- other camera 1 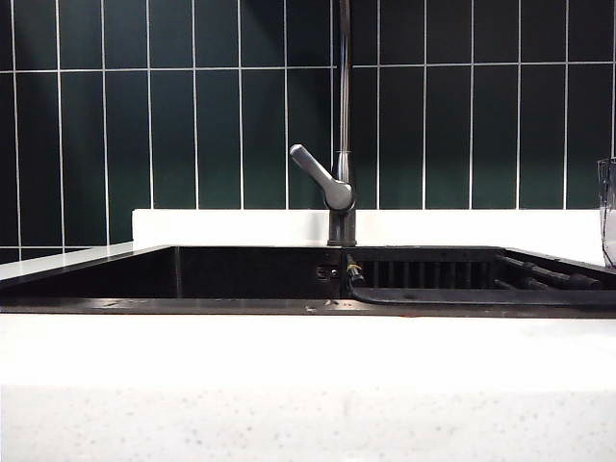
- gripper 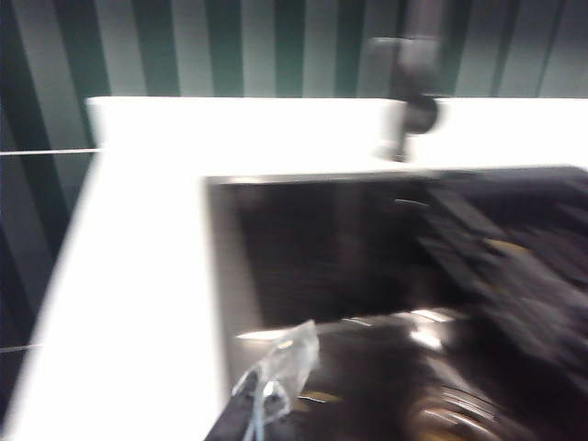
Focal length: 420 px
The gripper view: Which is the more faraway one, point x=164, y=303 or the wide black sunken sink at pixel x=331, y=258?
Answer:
The wide black sunken sink at pixel x=331, y=258.
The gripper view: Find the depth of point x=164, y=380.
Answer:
Around 20.8 cm.
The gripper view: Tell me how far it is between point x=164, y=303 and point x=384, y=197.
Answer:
Around 29.2 cm.
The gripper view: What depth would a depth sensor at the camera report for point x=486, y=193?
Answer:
Around 48.0 cm.
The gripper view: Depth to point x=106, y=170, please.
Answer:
Around 42.8 cm.
